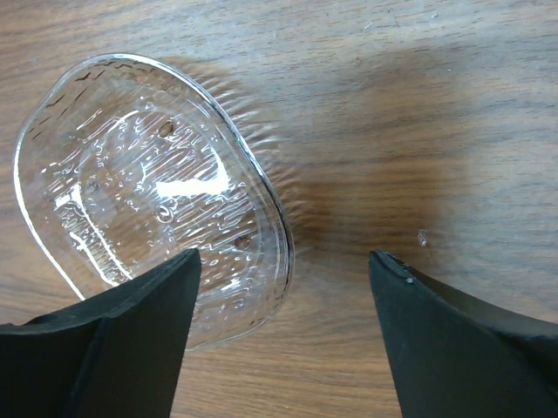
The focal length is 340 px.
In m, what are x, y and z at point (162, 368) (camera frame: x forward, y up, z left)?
(0.106, -0.048, 0.038)

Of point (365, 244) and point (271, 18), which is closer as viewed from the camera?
point (271, 18)

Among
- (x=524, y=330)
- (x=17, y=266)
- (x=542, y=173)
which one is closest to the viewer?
(x=524, y=330)

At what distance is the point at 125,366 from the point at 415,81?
0.129 m

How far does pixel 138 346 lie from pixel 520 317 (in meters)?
0.093

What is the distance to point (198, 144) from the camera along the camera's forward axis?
157mm

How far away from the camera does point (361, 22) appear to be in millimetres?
124

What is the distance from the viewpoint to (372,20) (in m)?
0.122

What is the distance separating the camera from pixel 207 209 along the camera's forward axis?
170mm

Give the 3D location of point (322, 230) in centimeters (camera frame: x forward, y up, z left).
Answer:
(15.9, -0.7, -1.7)

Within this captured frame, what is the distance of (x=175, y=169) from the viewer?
0.166 metres

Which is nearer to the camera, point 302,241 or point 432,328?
point 432,328

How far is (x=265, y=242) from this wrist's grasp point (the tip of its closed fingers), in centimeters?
2.2

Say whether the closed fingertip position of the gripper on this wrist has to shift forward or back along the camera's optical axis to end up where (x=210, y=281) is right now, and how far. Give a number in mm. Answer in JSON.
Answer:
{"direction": "forward", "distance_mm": 40}

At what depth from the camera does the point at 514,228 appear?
0.134 meters

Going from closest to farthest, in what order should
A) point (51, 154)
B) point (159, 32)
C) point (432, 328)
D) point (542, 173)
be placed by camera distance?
1. point (432, 328)
2. point (542, 173)
3. point (159, 32)
4. point (51, 154)

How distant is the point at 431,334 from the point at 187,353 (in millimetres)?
178

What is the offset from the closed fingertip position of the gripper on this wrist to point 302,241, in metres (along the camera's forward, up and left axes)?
(0.015, 0.005, -0.009)

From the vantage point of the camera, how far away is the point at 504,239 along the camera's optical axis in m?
0.137

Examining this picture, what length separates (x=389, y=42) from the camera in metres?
0.123

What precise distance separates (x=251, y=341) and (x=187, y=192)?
0.310 ft

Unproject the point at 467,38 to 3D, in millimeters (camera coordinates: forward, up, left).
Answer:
(116, 60, -62)

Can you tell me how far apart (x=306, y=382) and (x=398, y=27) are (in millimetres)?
185

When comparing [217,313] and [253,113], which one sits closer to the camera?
[253,113]

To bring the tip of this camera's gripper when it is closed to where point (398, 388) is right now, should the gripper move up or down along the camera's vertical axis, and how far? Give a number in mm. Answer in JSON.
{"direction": "down", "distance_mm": 40}

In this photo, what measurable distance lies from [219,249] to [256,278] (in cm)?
2.5

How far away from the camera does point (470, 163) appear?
0.428ft
